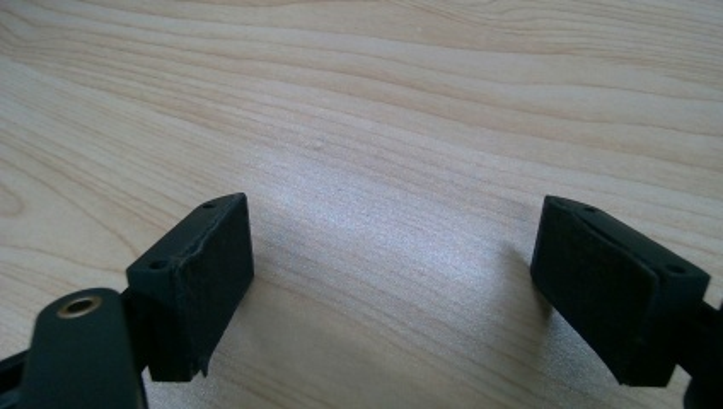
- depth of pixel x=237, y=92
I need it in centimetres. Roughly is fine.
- 13 cm.
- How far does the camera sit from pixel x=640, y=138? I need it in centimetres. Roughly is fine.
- 13 cm.
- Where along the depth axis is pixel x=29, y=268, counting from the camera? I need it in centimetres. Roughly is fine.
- 10 cm.
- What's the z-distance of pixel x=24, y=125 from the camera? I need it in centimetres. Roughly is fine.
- 13 cm.
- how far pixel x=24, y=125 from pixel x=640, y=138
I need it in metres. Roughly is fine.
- 0.21 m.
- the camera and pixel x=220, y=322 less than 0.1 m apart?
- Yep.
